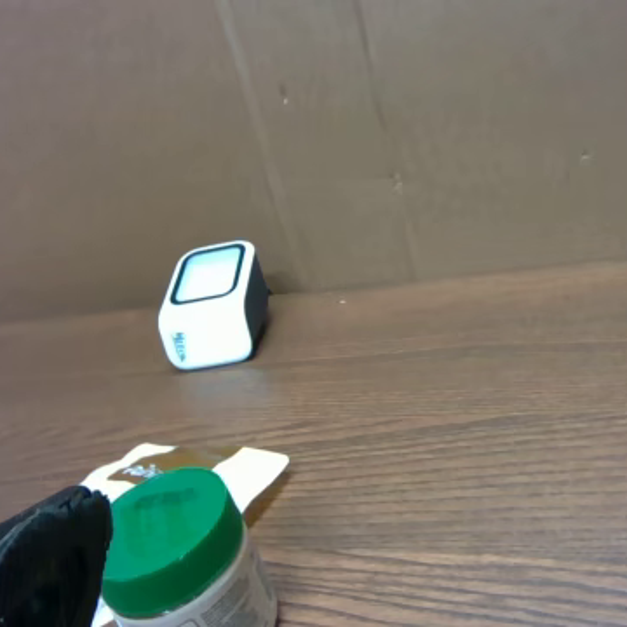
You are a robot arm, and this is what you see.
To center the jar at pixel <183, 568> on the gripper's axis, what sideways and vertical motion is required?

Go 8.9 centimeters left and 12.3 centimeters down.

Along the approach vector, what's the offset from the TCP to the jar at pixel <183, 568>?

9.6 centimeters in the pointing direction.

